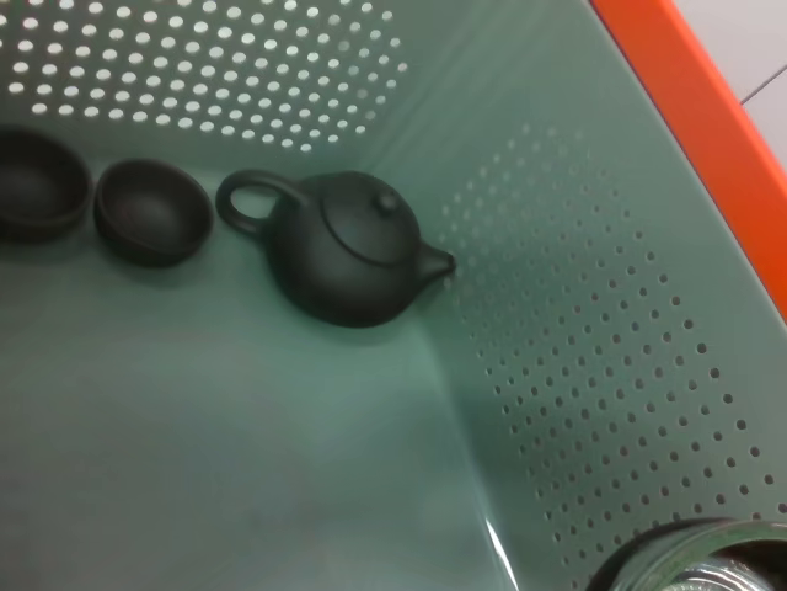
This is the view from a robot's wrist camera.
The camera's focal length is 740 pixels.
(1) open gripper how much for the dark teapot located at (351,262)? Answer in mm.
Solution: about 84 millimetres
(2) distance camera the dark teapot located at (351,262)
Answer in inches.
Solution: about 13.4 inches
